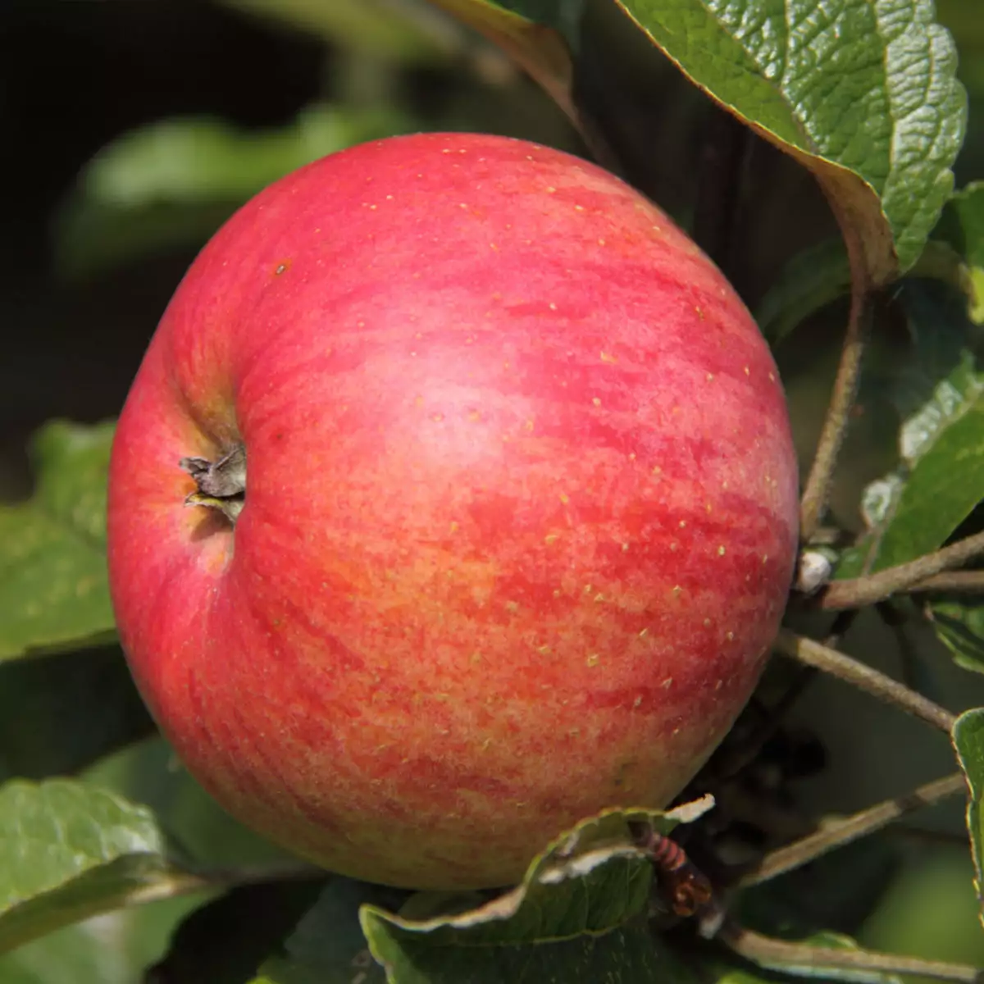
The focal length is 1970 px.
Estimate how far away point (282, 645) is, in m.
0.195
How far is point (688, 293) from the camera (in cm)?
20.5
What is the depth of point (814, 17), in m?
0.218
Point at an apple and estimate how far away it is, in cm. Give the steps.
Position in the image: (451, 506)
Endpoints: (374, 877), (521, 146)
Apparent span = sqrt((521 - 374)**2 + (877 - 146)**2) = 746 px
Actual span ~ 7.5 cm
Distance from the camera = focal length * actual span / apparent span = 1970 * 7.5 / 746 = 19.8 cm
